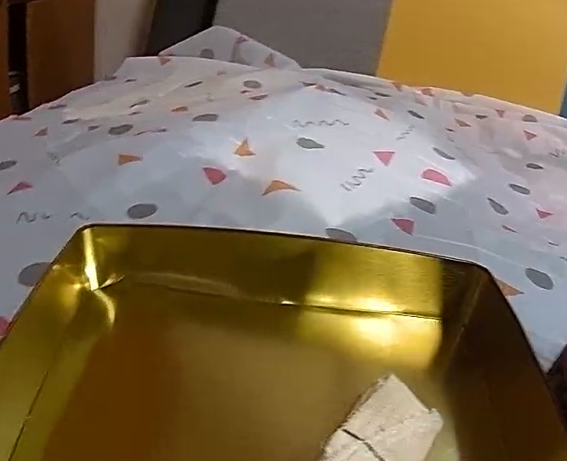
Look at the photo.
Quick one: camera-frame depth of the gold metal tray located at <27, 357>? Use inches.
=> The gold metal tray located at <27, 357> sits about 9.3 in away.
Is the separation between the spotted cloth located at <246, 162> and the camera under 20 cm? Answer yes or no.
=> No.
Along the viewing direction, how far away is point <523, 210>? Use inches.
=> 23.8 in or so.
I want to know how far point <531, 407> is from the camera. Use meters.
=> Roughly 0.235 m from the viewpoint.
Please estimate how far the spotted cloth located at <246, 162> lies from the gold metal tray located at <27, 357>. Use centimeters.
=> Around 33.5 cm.
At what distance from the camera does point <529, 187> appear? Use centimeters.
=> Roughly 68.1 cm from the viewpoint.
